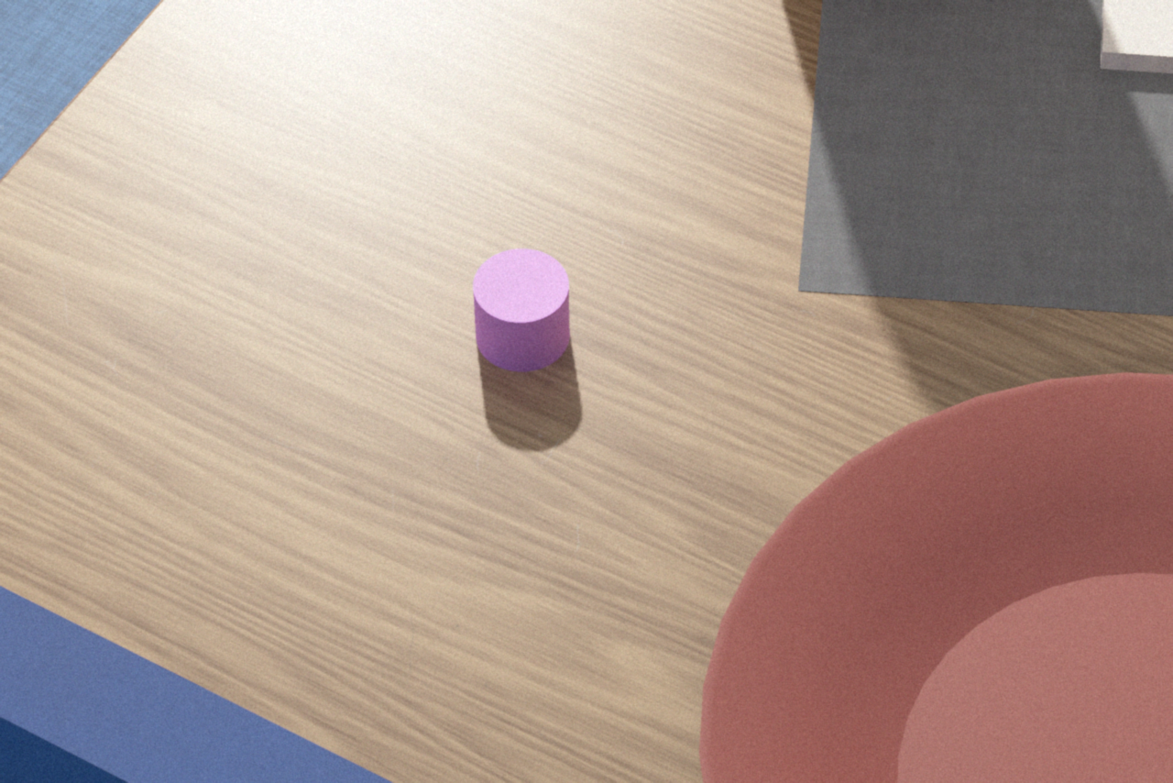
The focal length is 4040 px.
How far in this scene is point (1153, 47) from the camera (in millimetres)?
1105

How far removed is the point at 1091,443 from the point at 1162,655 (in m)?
0.058

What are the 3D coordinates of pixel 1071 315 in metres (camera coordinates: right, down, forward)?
(0.127, -0.020, 1.056)

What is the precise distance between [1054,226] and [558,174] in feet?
0.437

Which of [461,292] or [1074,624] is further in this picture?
[461,292]

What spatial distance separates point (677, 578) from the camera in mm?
1005

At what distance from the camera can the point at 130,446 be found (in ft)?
3.389

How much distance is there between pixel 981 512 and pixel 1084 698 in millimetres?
55

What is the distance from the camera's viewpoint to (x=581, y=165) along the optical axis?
1090 mm

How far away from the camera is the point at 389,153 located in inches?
43.06

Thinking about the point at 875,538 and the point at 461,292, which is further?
the point at 461,292

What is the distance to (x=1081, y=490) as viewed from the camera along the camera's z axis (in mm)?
1006

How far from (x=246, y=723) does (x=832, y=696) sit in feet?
1.220

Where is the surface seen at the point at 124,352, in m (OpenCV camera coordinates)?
(-0.120, -0.010, 1.052)

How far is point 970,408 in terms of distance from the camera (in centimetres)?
100.7

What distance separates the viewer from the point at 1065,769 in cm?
96.4

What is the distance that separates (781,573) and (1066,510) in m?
0.078

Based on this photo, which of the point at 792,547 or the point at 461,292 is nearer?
the point at 792,547

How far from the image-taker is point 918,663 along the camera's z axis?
3.222ft

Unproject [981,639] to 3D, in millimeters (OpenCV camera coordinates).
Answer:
(96, 61, 988)

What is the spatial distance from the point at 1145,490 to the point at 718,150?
162 millimetres
